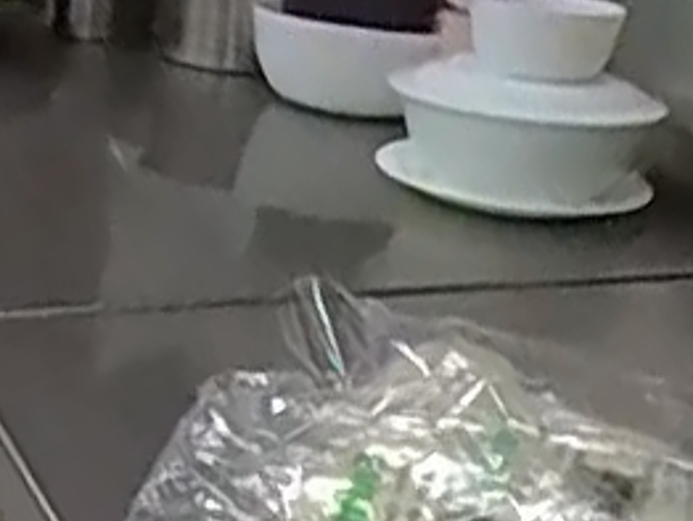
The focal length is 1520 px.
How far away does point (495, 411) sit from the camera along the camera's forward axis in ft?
2.05

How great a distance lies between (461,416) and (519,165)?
1.412ft

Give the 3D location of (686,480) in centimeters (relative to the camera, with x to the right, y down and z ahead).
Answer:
(13.8, 8.9, 61.4)

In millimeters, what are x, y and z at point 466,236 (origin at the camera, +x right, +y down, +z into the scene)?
(85, -17, 1067)

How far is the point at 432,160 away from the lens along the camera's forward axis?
103.3 cm

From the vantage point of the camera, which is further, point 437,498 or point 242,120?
point 242,120

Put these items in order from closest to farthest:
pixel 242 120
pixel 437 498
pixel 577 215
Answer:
pixel 437 498 → pixel 577 215 → pixel 242 120

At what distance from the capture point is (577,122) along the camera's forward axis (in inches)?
39.54

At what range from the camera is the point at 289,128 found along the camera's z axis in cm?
127.8

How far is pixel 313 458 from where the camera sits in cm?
57.1

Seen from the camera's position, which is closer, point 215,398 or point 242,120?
point 215,398

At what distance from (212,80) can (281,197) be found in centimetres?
14.5

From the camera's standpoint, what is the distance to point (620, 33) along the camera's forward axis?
1002mm

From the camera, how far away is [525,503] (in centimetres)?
55.3

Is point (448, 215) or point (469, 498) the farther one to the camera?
point (448, 215)

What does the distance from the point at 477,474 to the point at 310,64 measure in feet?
2.42

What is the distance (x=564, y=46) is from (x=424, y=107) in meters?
0.10

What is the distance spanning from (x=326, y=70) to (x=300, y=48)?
0.03 meters

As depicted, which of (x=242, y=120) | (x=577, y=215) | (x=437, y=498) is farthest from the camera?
(x=242, y=120)

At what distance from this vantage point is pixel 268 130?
4.214ft

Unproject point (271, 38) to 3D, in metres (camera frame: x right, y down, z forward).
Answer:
(-0.061, -0.181, 1.242)

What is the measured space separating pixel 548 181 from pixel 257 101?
0.40m

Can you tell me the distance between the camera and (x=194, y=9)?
1.33m
